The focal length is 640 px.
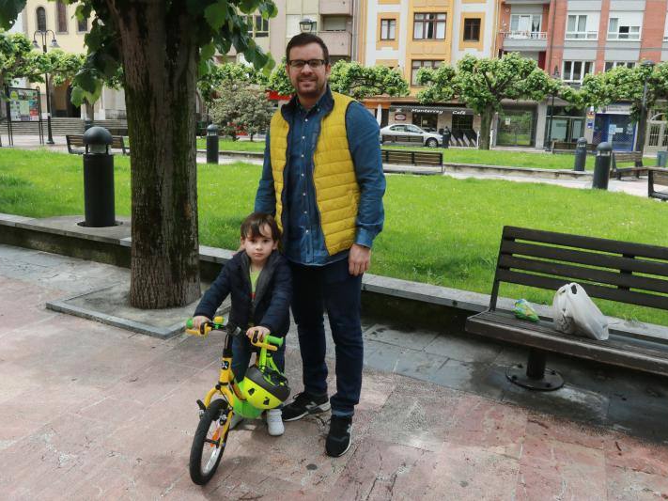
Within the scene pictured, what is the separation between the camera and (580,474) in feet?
10.2

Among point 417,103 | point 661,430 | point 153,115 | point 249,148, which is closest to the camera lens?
point 661,430

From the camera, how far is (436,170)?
17.4 metres

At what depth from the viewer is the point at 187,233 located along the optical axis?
516 cm

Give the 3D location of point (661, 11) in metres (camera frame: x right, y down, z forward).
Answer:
(21.58, -15.71, 42.21)

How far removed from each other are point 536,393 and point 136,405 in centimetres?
242

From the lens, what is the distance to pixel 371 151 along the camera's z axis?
3.08 meters

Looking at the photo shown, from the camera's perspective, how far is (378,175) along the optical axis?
311 cm

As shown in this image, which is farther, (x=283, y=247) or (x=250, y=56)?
(x=250, y=56)

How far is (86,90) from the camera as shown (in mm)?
5197

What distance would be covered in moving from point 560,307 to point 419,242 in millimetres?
3845

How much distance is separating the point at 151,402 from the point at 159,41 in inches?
105

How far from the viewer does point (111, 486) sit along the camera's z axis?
9.42 feet

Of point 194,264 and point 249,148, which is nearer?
point 194,264

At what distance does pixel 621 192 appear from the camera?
1441 cm

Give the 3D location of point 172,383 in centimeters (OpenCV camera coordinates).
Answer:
(-100, 82, 394)

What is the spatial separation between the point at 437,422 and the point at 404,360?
902 millimetres

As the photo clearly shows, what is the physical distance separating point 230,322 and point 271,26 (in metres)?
48.4

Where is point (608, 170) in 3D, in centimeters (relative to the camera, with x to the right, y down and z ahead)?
(654, -190, 1528)

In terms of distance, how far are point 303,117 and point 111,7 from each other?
8.16ft

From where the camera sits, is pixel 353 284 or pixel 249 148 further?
pixel 249 148

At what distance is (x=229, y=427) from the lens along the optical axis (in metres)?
3.15

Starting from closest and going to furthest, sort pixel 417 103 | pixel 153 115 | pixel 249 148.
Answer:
pixel 153 115
pixel 249 148
pixel 417 103
